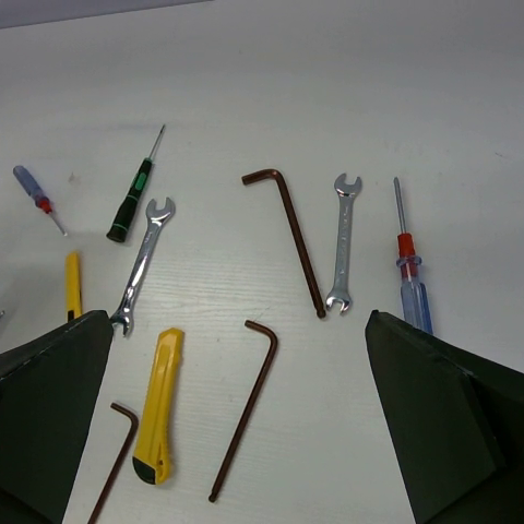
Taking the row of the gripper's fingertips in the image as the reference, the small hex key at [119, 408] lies below it.
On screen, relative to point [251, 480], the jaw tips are higher.
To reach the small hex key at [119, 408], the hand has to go left.
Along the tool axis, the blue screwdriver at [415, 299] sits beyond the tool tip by 11.7 cm.
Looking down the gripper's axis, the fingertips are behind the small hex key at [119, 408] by 6.5 cm.
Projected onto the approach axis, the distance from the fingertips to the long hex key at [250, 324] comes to 12.1 cm.
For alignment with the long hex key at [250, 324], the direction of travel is right.
